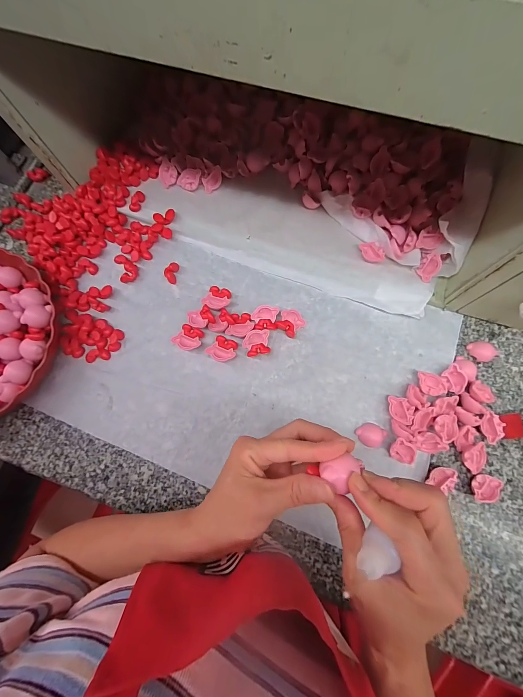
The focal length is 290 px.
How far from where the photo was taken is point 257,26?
0.573ft

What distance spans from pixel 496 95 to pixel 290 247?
263 mm

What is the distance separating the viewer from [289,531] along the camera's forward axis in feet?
1.108

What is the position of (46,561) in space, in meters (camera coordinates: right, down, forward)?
(-0.189, 0.187, 0.250)

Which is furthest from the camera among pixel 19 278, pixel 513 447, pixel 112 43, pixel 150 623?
pixel 19 278

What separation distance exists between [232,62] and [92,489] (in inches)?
17.48

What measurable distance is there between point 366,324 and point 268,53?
0.300 metres

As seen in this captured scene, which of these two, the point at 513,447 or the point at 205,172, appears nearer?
the point at 513,447

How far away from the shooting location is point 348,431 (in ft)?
1.194

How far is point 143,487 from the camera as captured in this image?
0.352 meters

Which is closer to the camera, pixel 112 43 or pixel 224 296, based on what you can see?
pixel 112 43

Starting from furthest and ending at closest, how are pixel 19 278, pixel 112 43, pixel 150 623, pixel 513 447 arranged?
pixel 19 278 > pixel 513 447 > pixel 112 43 > pixel 150 623

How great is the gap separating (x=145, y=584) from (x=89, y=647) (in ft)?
0.131

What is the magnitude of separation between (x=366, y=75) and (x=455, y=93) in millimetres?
54

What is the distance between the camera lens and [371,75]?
0.177 m

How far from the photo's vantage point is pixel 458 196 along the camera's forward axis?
1.254 feet

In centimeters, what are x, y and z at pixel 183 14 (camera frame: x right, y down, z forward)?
(-5.0, -21.1, 18.1)

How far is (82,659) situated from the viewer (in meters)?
0.154

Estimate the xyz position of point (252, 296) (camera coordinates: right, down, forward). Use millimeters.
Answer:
(-13, -76, 413)

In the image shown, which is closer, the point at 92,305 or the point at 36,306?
the point at 36,306

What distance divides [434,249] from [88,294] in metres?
0.477

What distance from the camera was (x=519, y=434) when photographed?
1.162 ft

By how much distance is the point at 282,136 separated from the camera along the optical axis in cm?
42.4
